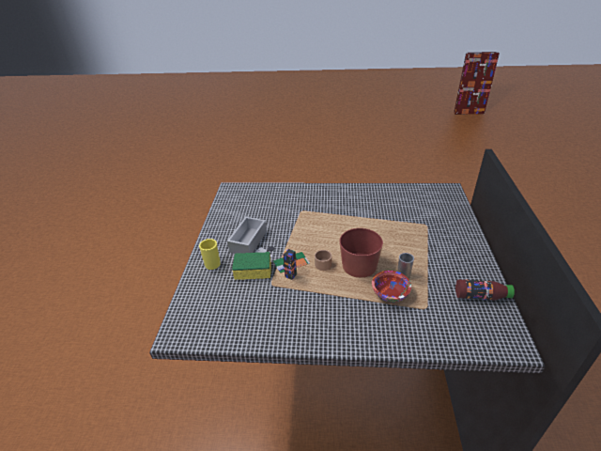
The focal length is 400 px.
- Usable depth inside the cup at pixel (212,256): 6.7 centimetres
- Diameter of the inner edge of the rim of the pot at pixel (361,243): 10.4 centimetres
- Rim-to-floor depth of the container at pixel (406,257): 5.7 centimetres
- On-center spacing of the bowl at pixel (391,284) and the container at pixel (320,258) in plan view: 19.2 centimetres
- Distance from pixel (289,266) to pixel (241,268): 12.3 centimetres
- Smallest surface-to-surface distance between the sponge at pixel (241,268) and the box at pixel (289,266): 3.7 centimetres
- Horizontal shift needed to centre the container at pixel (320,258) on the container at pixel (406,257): 20.8 centimetres
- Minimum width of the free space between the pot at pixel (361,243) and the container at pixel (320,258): 2.4 centimetres
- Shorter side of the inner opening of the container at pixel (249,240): 5.4 centimetres
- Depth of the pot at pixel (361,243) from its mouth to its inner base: 7.8 centimetres
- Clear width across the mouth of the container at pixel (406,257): 3.2 centimetres
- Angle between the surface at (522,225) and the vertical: 0 deg
